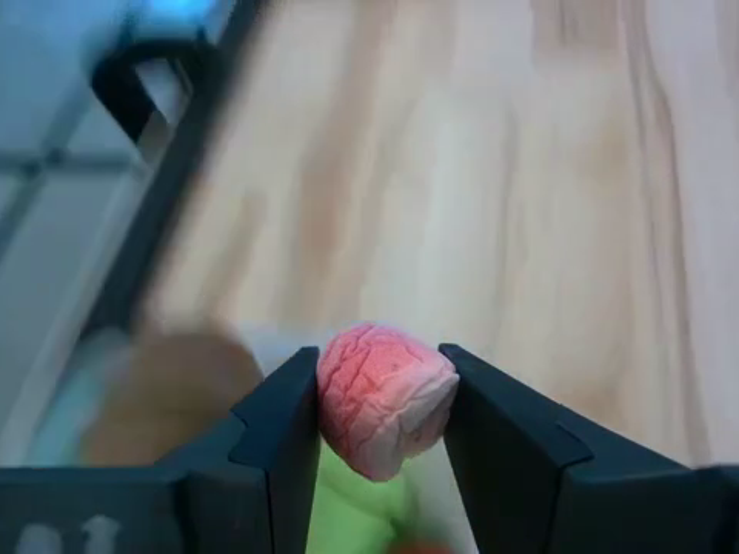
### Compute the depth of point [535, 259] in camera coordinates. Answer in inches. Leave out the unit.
8.8

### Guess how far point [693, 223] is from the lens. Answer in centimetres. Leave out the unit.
21.5

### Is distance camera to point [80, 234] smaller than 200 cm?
Yes.

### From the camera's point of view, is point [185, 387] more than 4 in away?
Yes.

